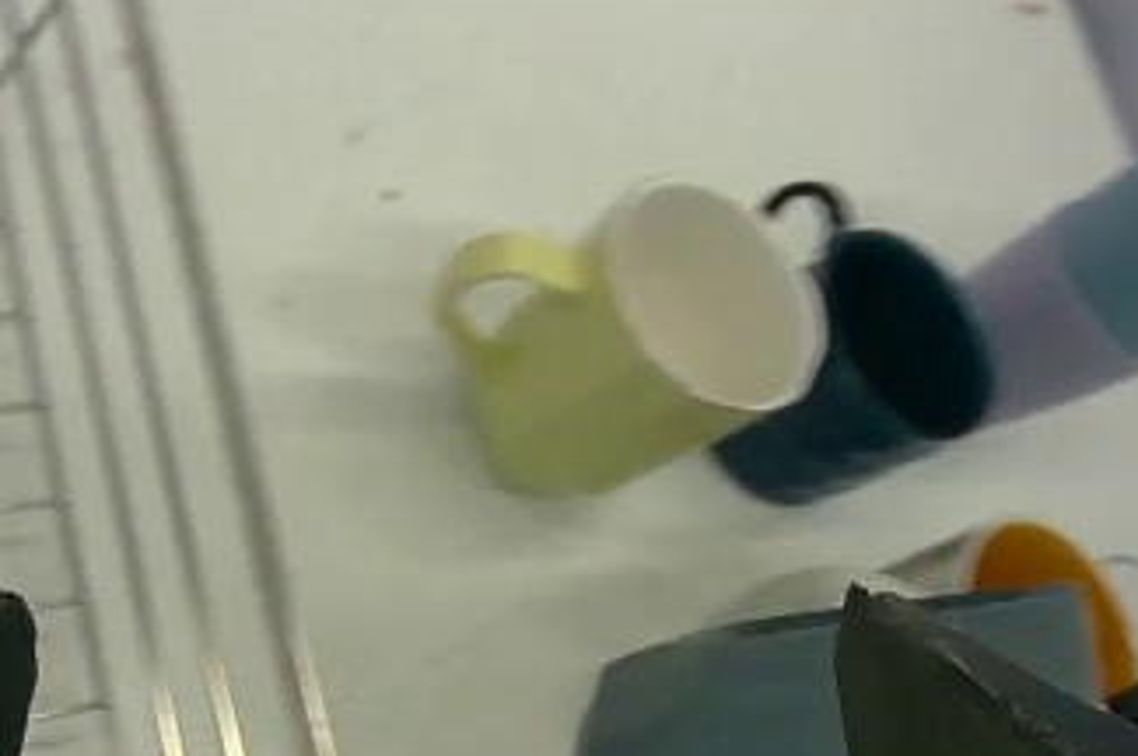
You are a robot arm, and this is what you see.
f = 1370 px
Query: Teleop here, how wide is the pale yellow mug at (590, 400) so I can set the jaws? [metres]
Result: The pale yellow mug at (590, 400): about 0.076 metres.
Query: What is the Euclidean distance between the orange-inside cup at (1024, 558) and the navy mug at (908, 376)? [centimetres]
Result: It comes to 12.2 centimetres.
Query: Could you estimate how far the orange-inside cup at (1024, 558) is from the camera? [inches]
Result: Somewhere near 18.2 inches.
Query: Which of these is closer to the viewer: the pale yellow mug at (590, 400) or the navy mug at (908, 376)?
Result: The pale yellow mug is nearer.
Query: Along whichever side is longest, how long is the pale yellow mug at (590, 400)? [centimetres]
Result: I'd guess 11.6 centimetres.
